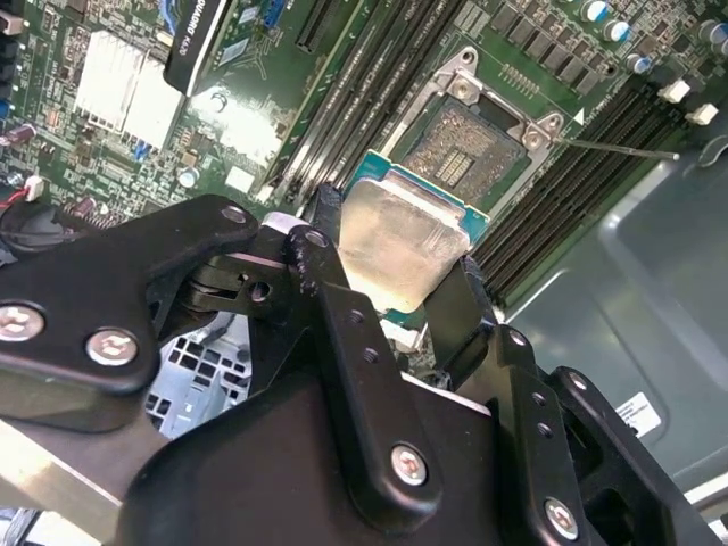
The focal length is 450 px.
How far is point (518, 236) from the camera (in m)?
0.261
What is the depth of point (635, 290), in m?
0.219
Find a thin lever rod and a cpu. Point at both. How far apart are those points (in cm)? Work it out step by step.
Thin lever rod: pixel (619, 148), depth ≈ 23.1 cm
Cpu: pixel (402, 243), depth ≈ 14.3 cm
Difference across the image ≈ 13.2 cm
Depth difference = 23.1 - 14.3 = 8.8 cm
Total distance = √(difference across the image² + depth difference²) = √(13.2² + 8.8²) = 15.9 cm
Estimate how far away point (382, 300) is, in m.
0.156
